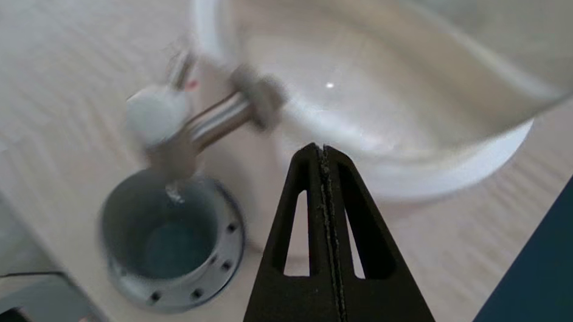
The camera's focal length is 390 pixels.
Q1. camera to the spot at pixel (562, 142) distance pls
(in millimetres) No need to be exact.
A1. 517 mm

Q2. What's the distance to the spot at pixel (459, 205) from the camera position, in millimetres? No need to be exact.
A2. 461 mm

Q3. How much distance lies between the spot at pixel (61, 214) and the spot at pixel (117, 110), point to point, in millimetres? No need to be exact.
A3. 123 mm

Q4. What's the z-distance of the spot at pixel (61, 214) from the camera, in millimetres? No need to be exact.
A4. 375 mm

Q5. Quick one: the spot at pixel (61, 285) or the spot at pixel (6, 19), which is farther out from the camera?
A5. the spot at pixel (61, 285)

